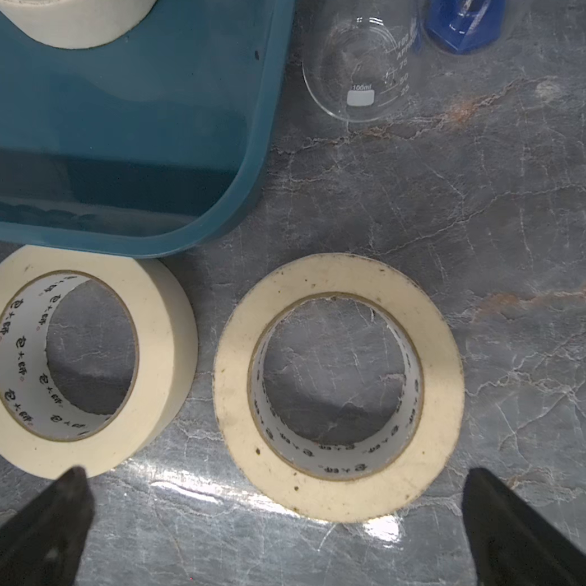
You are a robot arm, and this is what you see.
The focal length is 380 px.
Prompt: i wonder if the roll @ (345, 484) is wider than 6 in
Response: No.

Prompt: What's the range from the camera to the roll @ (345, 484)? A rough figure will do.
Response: Around 17 cm.

